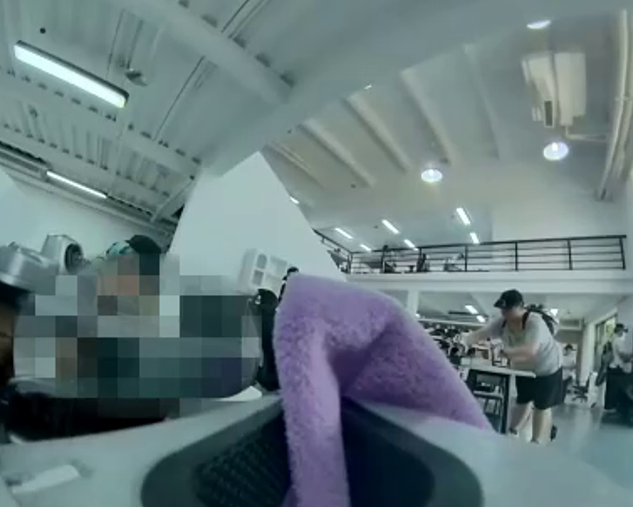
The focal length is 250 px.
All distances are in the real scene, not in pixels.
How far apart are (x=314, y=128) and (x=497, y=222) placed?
170.85 inches

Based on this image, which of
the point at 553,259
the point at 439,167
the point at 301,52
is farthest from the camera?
the point at 439,167

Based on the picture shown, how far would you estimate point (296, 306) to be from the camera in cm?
9.4

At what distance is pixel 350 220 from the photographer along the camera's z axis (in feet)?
21.02

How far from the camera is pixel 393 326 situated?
0.09m

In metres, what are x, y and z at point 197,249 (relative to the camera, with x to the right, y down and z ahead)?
(-1.472, -0.063, 2.974)

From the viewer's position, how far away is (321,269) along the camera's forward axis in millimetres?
5064

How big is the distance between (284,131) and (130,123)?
207.3 cm

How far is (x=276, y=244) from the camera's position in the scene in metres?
4.18

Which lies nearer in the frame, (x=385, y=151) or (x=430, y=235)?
(x=385, y=151)

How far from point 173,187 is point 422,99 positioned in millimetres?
4494

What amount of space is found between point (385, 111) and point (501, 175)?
2.96m

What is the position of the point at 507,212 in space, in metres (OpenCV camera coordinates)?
(4.181, -0.959, 4.754)

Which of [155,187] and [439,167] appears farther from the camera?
[439,167]

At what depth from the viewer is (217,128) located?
2.47 meters

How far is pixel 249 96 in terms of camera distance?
198.9cm

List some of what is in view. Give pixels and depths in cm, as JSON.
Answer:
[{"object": "cloth", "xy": [343, 341], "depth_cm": 8.9}]

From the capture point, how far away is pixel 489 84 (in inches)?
125.45
